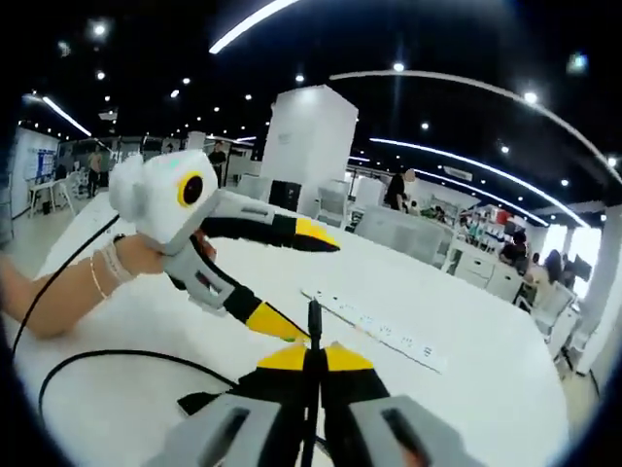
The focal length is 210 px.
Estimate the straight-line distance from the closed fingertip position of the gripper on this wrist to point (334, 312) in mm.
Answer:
231

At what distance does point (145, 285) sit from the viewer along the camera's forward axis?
0.890ft

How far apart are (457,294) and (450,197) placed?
17.331 feet

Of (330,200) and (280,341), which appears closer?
(280,341)

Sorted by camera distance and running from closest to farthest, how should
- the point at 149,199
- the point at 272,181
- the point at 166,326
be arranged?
the point at 149,199, the point at 166,326, the point at 272,181

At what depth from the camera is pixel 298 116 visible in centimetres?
264.2

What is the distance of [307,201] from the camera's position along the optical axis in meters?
2.997

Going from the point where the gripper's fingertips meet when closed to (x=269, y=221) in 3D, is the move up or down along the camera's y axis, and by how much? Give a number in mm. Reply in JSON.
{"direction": "up", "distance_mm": 80}

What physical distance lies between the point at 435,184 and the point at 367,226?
497.2 centimetres

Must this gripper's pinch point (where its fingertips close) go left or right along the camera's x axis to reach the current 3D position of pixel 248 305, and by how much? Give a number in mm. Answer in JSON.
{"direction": "left", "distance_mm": 61}

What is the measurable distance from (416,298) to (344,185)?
2258 millimetres

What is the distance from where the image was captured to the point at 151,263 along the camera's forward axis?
0.140m

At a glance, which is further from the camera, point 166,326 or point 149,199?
point 166,326

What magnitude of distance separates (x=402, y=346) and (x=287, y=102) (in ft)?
11.797

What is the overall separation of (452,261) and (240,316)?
91.80 inches

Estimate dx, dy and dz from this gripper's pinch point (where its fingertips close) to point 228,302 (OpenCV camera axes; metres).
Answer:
(-0.076, -0.014, 0.016)

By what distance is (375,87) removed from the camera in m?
2.545

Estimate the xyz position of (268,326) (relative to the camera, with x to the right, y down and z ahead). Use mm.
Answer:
(-34, 60, 146)

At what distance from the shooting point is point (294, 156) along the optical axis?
9.159ft

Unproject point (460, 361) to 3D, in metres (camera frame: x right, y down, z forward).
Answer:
(0.258, 0.199, 0.250)

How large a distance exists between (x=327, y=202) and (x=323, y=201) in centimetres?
6.1

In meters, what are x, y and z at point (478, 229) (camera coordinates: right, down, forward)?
(4.311, -0.508, 4.046)

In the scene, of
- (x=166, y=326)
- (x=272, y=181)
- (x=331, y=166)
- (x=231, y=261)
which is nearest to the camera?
(x=166, y=326)

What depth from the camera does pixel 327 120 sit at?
8.633ft

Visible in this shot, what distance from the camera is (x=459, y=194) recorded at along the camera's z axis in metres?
4.298

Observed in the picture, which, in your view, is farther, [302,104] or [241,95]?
[241,95]

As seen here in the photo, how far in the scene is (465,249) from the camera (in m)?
1.766
